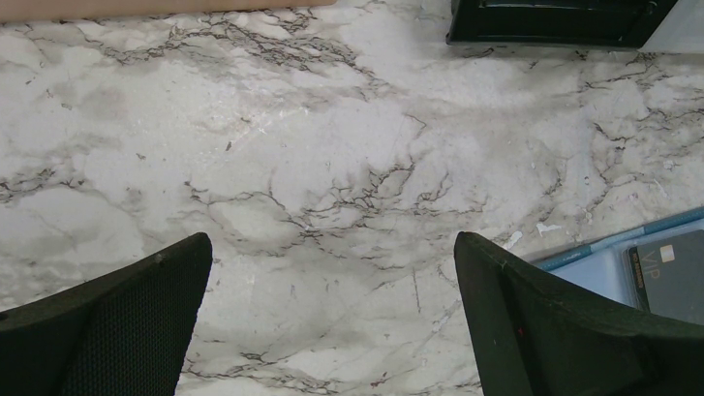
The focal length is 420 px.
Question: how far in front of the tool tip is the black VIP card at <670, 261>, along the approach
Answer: 6.1 cm

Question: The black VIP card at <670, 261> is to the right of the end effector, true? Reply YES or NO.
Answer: YES

